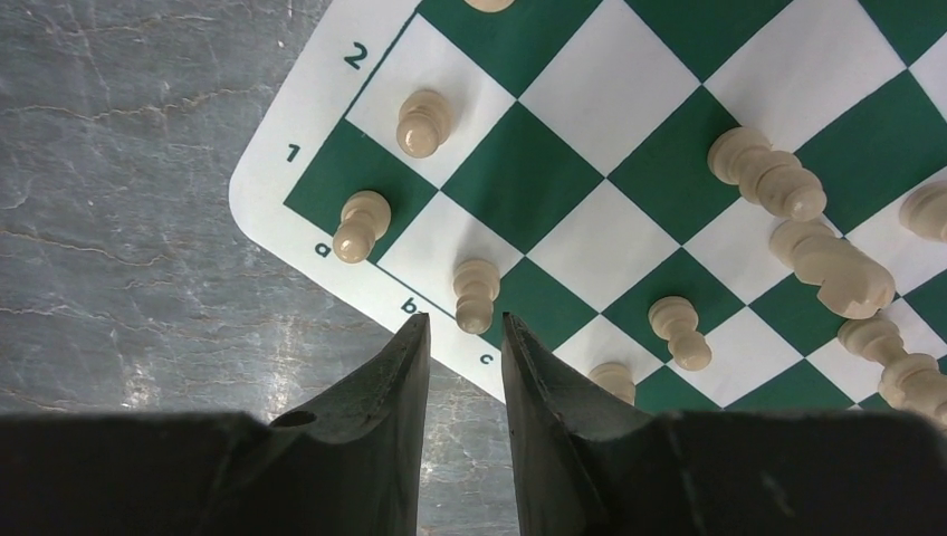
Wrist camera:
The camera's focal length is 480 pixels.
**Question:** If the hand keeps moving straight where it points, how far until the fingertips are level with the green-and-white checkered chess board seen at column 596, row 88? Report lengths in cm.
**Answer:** Around 4.6 centimeters forward.

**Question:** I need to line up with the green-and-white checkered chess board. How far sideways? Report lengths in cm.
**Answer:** 3.8 centimeters to the right to line up with the green-and-white checkered chess board.

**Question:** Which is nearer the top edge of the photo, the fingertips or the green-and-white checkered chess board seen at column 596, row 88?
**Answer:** The green-and-white checkered chess board seen at column 596, row 88 is nearer the top of the photo than the fingertips.

